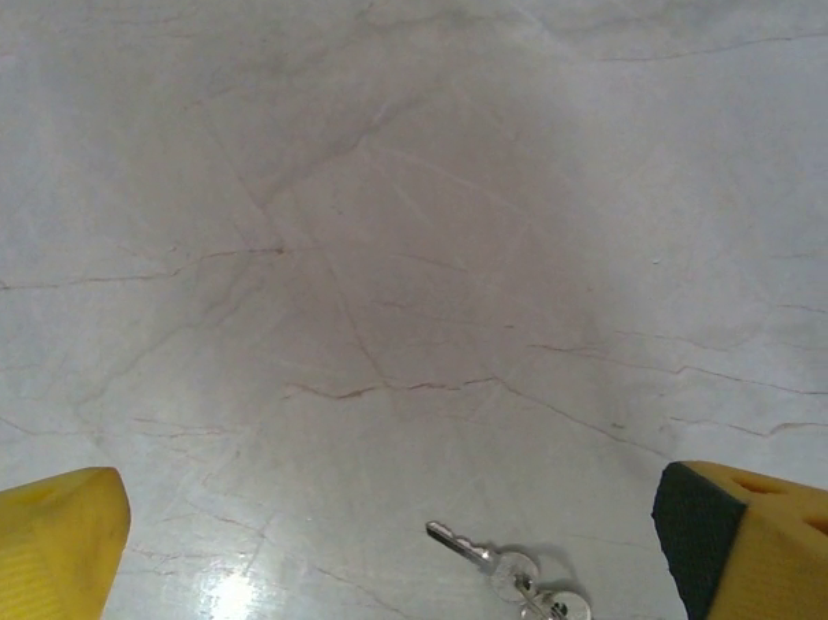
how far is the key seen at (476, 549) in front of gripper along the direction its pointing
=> ~2.1 inches.
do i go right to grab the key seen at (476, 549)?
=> Yep.
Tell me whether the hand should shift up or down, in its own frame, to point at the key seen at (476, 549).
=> Down.
